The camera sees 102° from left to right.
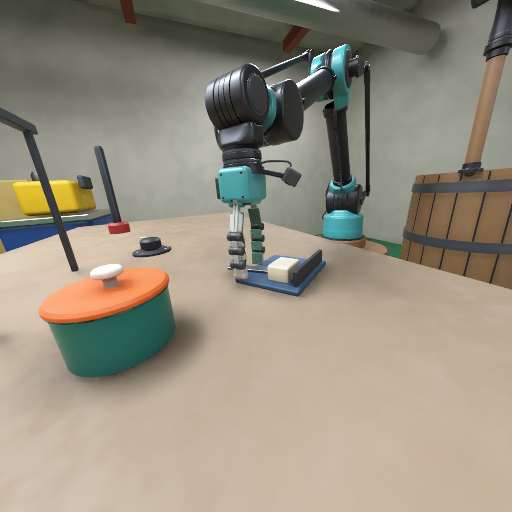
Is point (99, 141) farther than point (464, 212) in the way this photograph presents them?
Yes

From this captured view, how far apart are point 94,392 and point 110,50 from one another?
13.067ft

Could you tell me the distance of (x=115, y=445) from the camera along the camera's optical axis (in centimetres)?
13.7

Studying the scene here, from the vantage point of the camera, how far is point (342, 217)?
0.862 meters

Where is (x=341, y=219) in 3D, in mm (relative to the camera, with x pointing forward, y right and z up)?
(862, 355, 151)

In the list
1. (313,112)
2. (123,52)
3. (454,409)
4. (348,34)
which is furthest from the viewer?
(313,112)

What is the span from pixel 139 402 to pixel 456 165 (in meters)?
3.813

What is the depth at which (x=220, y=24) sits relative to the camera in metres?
2.856

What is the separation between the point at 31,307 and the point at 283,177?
447 millimetres

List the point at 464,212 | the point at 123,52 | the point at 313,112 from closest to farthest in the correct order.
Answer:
the point at 464,212, the point at 123,52, the point at 313,112

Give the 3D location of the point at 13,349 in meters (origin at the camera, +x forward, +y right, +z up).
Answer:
(0.235, -0.274, -0.106)

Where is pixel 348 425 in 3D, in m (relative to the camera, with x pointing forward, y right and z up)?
(0.140, 0.062, -0.114)

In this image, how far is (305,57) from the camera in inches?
23.50

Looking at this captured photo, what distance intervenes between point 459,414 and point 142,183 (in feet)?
11.997

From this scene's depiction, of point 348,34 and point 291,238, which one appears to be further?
point 348,34

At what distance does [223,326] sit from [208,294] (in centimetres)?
9.3

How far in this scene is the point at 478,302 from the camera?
267mm

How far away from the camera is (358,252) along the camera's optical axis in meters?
0.491

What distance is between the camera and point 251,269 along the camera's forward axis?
1.260 feet

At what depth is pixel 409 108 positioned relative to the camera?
9.852ft

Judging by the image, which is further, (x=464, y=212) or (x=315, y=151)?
(x=315, y=151)

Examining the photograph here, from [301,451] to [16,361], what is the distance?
0.958ft

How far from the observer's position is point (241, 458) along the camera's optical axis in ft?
0.415
